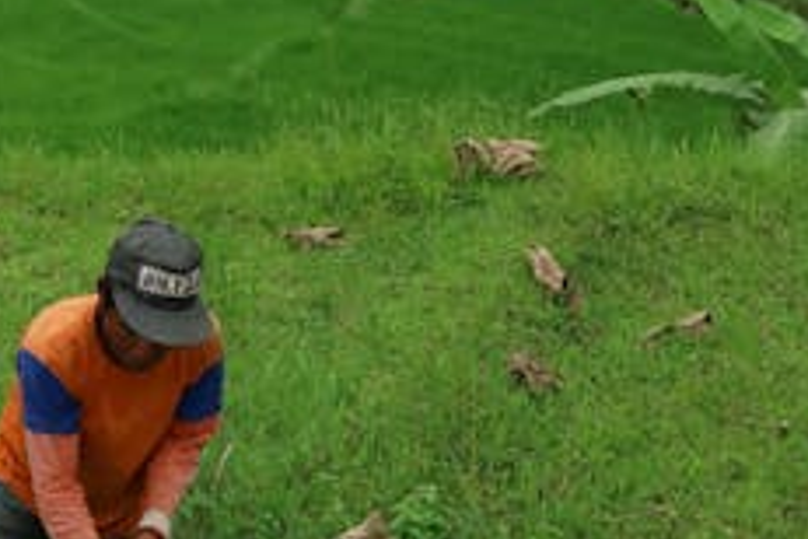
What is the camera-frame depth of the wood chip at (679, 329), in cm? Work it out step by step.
Opposite edges: (643, 341), (714, 318)
Actual size across the line of sight ≈ 28.3 cm
Size in the image = √((714 - 643)² + (341 - 318)²) = 75 px
Focal length ≈ 1760 px
Depth = focal length × actual size / size in the image = 1760 × 28.3 / 75 = 664.1 cm
